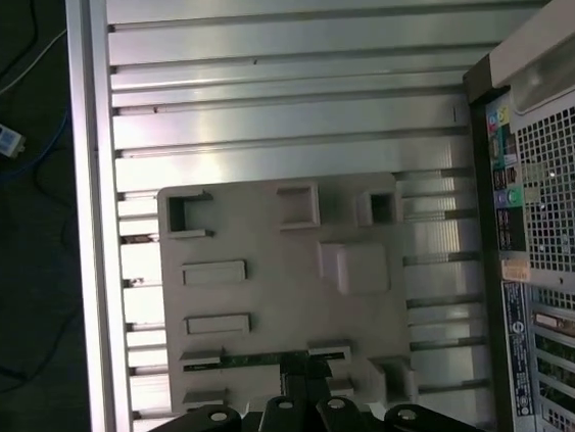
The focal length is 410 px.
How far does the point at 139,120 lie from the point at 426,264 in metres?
0.298

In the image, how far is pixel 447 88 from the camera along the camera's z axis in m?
0.387

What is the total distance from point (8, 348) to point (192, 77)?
117.6 centimetres

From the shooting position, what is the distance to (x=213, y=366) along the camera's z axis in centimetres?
33.8

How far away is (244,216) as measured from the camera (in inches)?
14.30

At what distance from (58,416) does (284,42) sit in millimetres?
1259

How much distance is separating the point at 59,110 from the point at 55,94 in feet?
0.172

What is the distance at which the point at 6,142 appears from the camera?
3.790 feet

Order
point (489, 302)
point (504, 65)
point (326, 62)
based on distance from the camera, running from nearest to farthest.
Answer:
1. point (504, 65)
2. point (489, 302)
3. point (326, 62)

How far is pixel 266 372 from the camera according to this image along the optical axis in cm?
35.6

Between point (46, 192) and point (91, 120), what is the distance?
0.966 meters

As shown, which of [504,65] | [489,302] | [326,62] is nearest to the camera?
[504,65]

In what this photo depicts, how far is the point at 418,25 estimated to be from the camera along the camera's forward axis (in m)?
0.388

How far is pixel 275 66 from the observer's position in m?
0.381

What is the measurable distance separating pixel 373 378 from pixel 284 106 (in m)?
0.257

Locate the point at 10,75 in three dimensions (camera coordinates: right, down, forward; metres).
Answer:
(-0.838, -0.427, 1.199)

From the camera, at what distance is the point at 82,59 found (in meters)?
0.370

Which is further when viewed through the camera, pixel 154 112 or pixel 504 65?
pixel 154 112

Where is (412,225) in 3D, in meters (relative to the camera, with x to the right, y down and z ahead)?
(0.116, 0.009, 0.379)

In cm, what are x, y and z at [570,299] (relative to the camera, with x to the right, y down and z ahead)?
(21.5, 6.4, 30.7)

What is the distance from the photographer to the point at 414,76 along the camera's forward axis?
386mm

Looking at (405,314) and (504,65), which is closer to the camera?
(504,65)

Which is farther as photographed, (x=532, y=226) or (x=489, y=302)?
(x=489, y=302)
